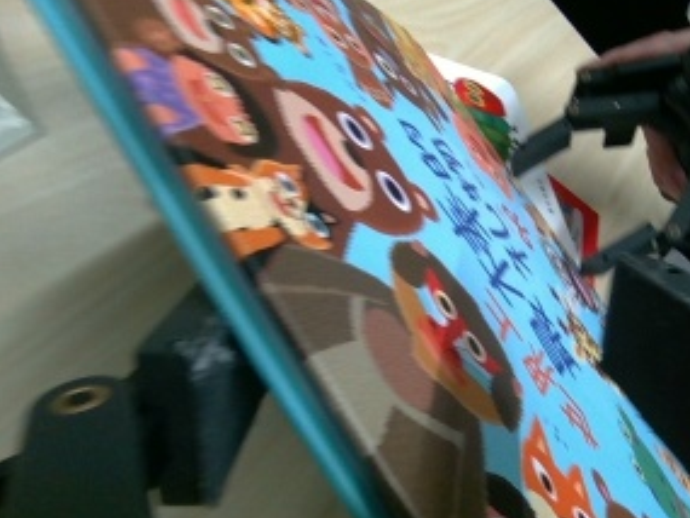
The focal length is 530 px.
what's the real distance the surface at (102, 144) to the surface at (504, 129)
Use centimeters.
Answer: Approx. 23.4 cm.
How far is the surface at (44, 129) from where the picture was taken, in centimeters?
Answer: Approx. 21.3 cm.
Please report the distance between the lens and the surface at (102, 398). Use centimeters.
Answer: Approx. 6.7 cm.
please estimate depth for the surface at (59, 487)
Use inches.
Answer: Approx. 2.1 in.
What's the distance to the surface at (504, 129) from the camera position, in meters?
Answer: Approx. 0.333 m.
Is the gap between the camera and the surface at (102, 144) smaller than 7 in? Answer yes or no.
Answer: No.
